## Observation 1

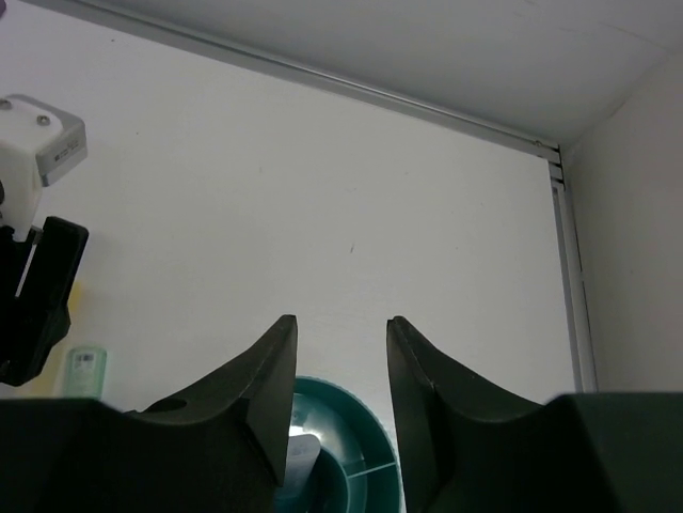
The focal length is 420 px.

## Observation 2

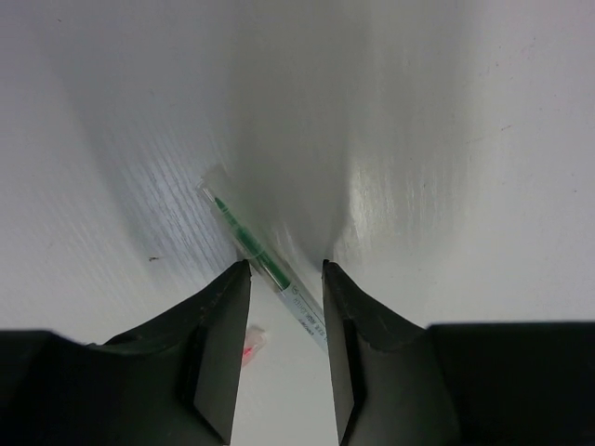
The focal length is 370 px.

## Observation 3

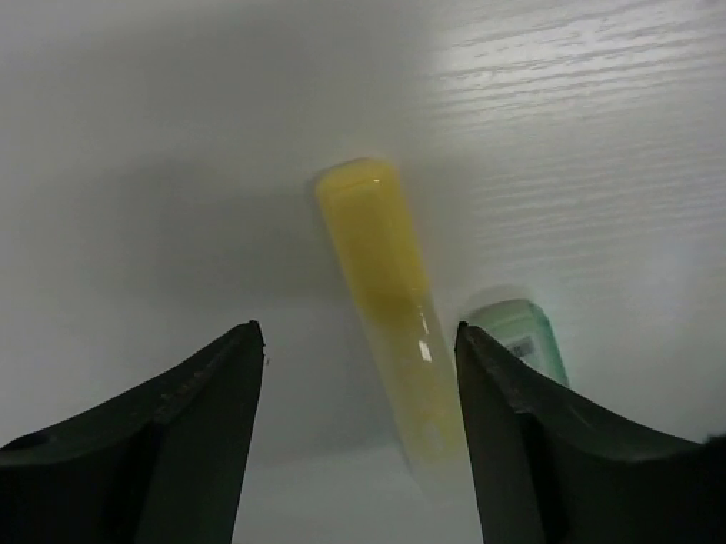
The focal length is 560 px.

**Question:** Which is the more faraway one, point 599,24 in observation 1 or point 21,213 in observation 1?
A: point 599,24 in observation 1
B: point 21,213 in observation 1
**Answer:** A

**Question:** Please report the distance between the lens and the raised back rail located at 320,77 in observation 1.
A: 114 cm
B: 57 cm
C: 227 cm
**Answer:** B

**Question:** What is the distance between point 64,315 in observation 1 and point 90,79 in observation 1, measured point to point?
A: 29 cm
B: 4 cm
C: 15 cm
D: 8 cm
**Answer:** A

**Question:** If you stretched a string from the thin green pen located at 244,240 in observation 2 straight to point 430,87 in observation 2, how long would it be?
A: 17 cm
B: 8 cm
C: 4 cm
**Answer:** B

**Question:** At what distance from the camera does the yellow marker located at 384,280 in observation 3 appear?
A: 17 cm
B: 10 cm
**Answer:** A

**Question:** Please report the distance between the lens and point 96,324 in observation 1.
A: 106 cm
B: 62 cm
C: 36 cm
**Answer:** C

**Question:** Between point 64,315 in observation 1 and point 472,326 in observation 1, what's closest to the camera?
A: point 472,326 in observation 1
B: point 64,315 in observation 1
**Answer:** B

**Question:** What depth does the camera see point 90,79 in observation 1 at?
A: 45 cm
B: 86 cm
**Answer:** A

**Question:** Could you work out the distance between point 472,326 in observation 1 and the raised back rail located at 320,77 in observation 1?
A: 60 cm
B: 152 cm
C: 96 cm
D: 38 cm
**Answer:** D

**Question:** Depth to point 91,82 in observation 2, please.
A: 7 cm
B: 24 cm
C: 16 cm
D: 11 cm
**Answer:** D

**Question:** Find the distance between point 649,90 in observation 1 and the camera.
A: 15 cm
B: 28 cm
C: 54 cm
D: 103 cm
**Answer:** C

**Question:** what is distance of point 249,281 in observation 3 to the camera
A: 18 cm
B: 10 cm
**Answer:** A

